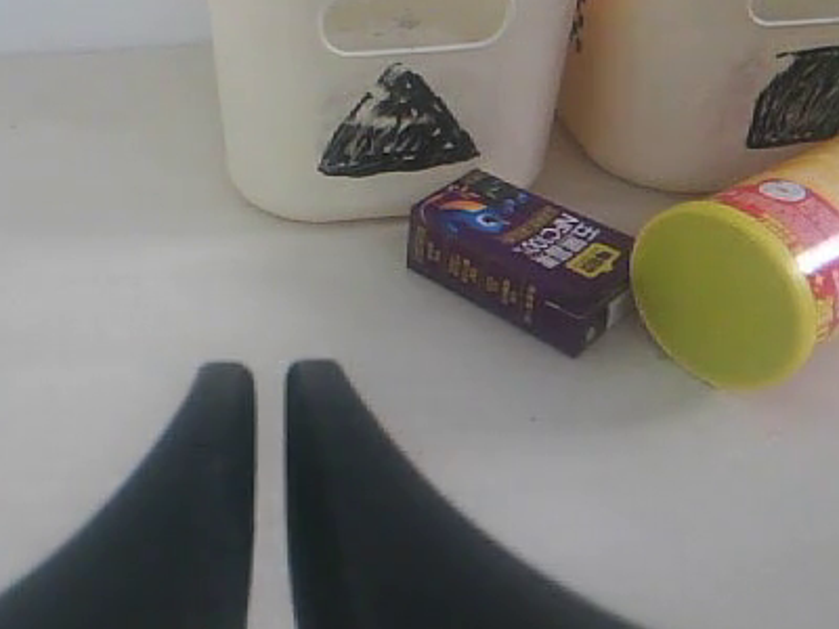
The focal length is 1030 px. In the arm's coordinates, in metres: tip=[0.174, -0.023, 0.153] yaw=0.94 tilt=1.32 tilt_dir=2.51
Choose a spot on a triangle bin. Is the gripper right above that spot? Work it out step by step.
Triangle bin: pixel (393, 13)
Going straight down, the gripper lands: below the picture
Offset right in the picture ~ 0.054 m
Offset up in the picture ~ 0.352 m
Picture right, in the arm's axes = (cos(yaw), sin(yaw)) = (cos(0.94), sin(0.94)) = (0.590, 0.808)
Picture up, in the arm's axes = (-sin(yaw), cos(yaw)) = (-0.808, 0.590)
Move = offset right * picture right + offset up * picture up = 0.054 * (0.590, 0.808) + 0.352 * (-0.808, 0.590) = (-0.253, 0.251) m
New position = tip + move = (0.174, -0.023) + (-0.253, 0.251) = (-0.079, 0.228) m
Distance to move = sqrt((-0.253)**2 + 0.251**2) = 0.356 m
Lined up (within 0.02 m)? 0.356 >= 0.02, so no
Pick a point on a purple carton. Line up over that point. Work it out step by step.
Purple carton: pixel (523, 256)
Going straight down, the gripper lands: below the picture
Offset right in the picture ~ 0.096 m
Offset up in the picture ~ 0.236 m
Picture right, in the arm's axes = (cos(yaw), sin(yaw)) = (cos(0.94), sin(0.94)) = (0.590, 0.808)
Picture up, in the arm's axes = (-sin(yaw), cos(yaw)) = (-0.808, 0.590)
Move = offset right * picture right + offset up * picture up = 0.096 * (0.590, 0.808) + 0.236 * (-0.808, 0.590) = (-0.134, 0.217) m
New position = tip + move = (0.174, -0.023) + (-0.134, 0.217) = (0.040, 0.194) m
Distance to move = sqrt((-0.134)**2 + 0.217**2) = 0.255 m
Lined up already (within 0.02 m)? 0.255 >= 0.02, so no
